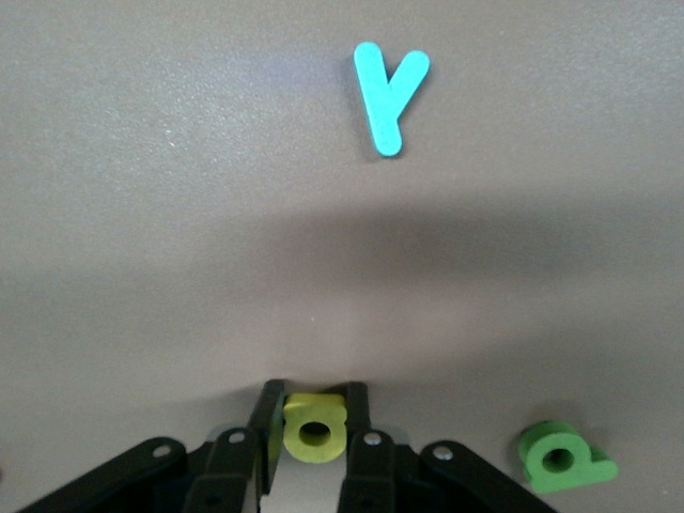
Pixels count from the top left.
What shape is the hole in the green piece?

Round

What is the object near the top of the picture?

A light blue letter Y

please estimate depth for the spot at (232, 321)
Answer in a sentence.

The spot at (232, 321) has a depth from the camera of 153 millimetres.

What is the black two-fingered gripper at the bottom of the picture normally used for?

It is used for grasping and holding objects.

Distance of the spot at (560, 459) from the lens? Answer in a sentence.

The spot at (560, 459) is at a depth of 157 millimetres.

